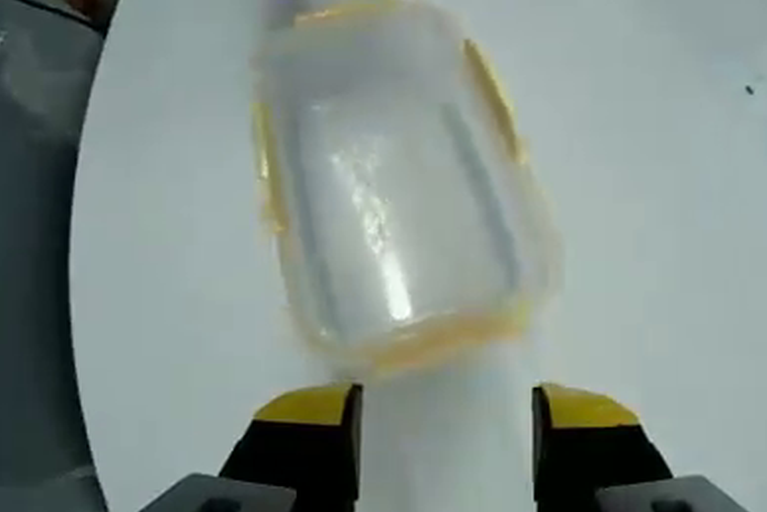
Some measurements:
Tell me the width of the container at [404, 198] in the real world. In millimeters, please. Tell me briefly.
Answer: About 160 millimetres across.
